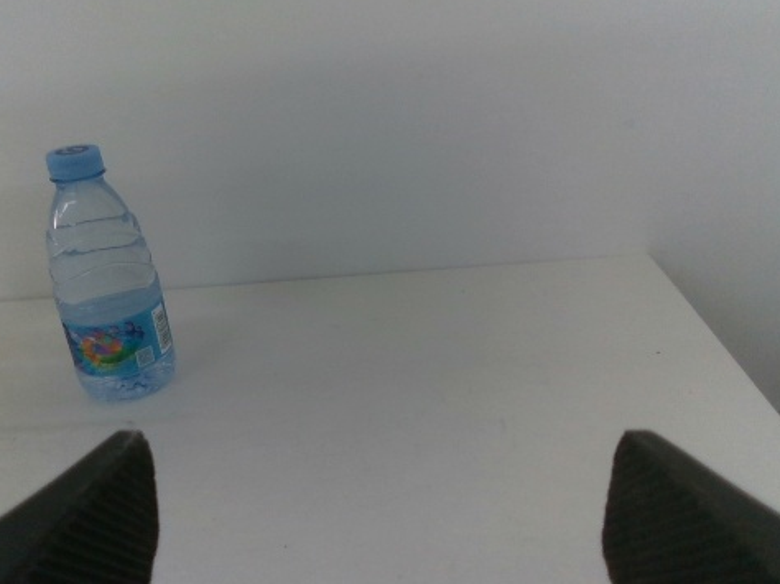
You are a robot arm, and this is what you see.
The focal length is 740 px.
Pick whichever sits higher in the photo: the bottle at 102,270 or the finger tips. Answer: The bottle at 102,270 is higher in the photo.
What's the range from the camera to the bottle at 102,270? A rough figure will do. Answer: 0.47 m from the camera.
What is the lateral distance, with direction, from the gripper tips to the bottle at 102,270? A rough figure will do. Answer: 0.16 m left, more or less.
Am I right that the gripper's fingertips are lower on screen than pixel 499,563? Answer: No.
